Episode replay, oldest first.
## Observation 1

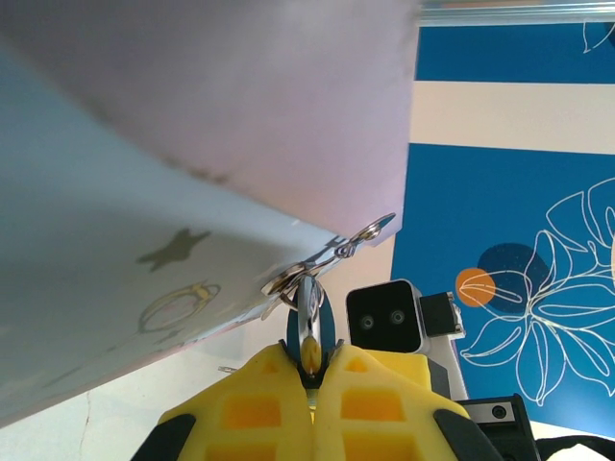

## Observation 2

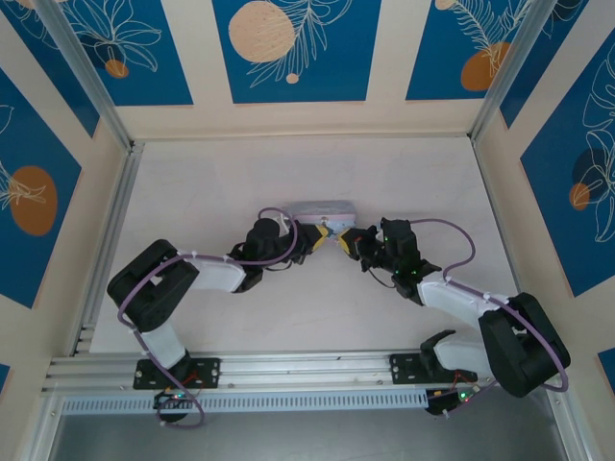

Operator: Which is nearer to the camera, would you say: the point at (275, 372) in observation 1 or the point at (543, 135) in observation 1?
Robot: The point at (275, 372) in observation 1 is the nearer one.
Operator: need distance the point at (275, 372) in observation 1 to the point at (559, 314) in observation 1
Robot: It comes to 63.5 centimetres.
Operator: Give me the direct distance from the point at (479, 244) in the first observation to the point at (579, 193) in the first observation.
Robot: Somewhere around 16.7 centimetres.
